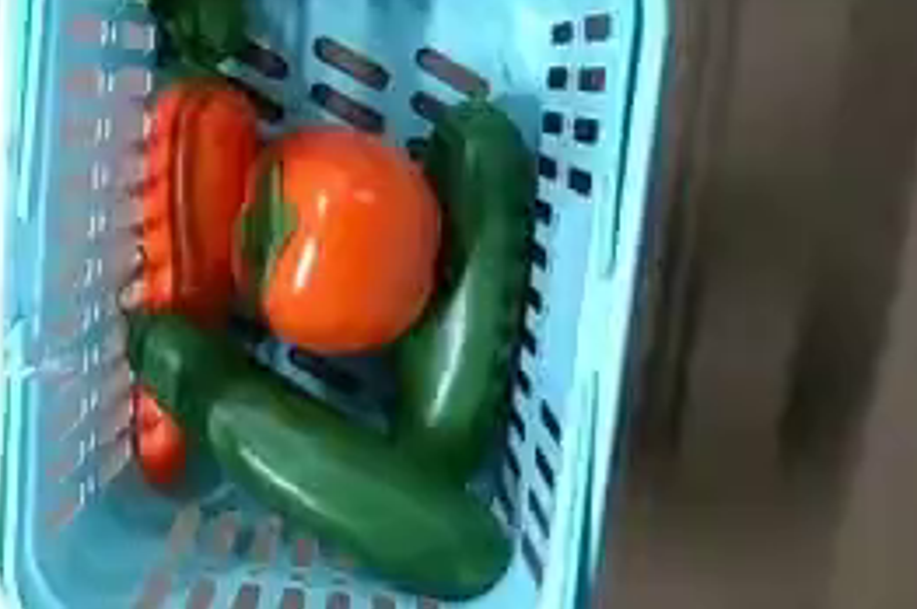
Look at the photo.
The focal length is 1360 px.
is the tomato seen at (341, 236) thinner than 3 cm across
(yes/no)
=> No.
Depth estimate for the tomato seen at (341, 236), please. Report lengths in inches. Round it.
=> Approximately 19 in.
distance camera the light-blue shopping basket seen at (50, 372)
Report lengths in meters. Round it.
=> Approximately 0.45 m.
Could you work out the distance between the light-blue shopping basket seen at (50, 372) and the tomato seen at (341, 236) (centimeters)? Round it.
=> Approximately 11 cm.
